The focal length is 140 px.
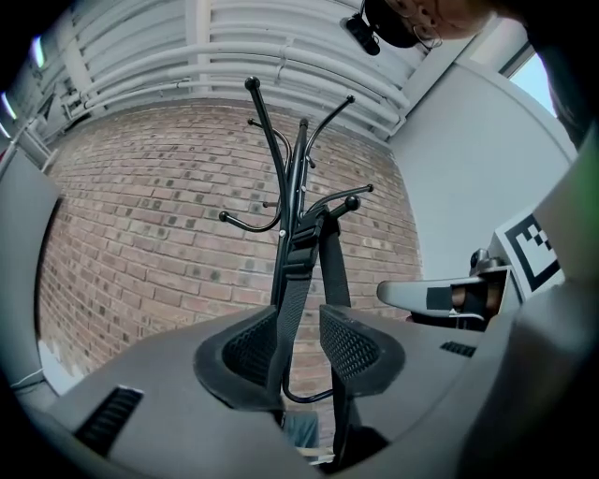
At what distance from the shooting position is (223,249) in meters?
0.489

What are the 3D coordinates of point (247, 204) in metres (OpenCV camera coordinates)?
(-0.218, -0.142, 0.567)

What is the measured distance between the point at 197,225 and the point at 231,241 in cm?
15.6

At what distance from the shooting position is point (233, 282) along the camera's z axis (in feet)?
1.529

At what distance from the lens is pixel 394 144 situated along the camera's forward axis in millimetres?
1100

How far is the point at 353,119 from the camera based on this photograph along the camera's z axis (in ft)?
3.352

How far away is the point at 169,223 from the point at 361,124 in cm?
165.2

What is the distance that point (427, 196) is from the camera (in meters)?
0.794

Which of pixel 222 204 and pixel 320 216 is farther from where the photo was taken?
pixel 222 204

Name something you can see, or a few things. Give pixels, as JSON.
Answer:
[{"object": "strap", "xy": [294, 281]}]

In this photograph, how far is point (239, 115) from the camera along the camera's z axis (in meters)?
0.739

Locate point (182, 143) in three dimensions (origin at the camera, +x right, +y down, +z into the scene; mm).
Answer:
(-659, -533, 568)

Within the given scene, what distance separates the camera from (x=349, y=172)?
0.807 metres

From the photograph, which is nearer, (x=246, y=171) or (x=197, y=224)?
(x=197, y=224)

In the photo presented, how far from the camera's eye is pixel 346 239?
2.117 ft

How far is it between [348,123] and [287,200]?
1375 millimetres

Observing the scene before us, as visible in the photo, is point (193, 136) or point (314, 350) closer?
point (314, 350)

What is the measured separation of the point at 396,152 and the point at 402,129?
25.9 centimetres
